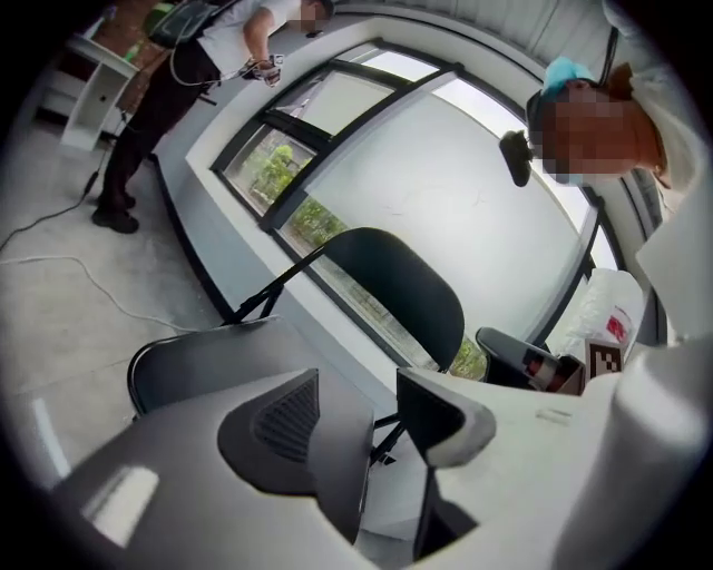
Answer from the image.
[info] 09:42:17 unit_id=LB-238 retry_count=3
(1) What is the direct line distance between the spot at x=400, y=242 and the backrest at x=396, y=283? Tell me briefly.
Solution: 12.1cm
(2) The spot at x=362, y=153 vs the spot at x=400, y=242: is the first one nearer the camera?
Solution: no
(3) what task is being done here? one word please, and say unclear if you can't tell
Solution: unclear
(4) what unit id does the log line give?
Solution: the unit id in the log line is LB-238.
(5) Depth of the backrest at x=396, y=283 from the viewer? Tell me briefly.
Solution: 39.9cm from the camera.
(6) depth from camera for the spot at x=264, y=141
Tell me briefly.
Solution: Close to 96.8cm.
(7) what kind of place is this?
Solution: a room with a grey floor
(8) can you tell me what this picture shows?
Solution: a fisheye view past a dark two-jawed gripper shows a black folding chair by some windows, with one person standing at the left and another leaning in at the right.
